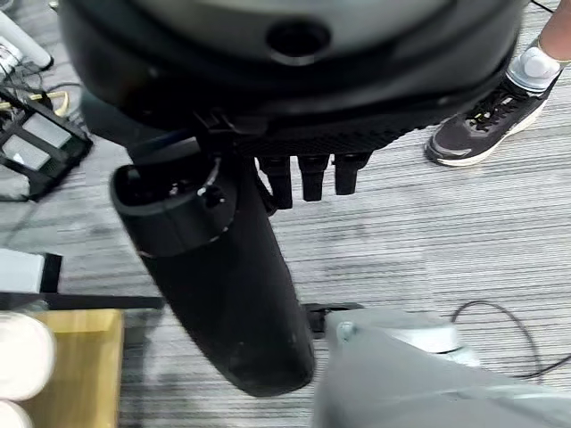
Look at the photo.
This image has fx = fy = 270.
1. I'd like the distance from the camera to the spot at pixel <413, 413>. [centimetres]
roughly 10.4 cm
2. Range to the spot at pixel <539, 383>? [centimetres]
roughly 45.7 cm
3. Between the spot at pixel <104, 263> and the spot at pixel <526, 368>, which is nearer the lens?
the spot at pixel <526, 368>
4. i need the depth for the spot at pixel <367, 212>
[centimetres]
roughly 59.1 cm
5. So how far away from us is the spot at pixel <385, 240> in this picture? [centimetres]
roughly 56.7 cm
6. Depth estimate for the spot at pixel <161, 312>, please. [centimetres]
roughly 62.0 cm
